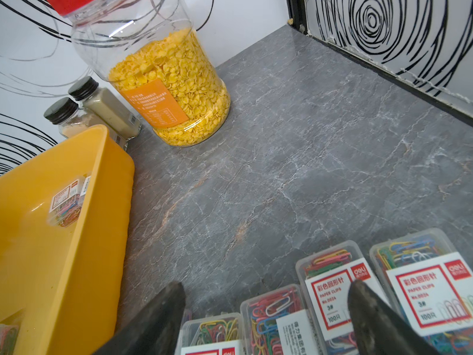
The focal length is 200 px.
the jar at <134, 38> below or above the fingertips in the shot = above
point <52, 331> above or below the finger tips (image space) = below
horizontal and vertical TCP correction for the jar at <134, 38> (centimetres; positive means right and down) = [-14, -12]
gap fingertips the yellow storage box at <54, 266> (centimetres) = 34
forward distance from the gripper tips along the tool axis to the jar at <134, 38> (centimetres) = 19
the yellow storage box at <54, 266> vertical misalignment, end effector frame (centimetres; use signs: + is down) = 13
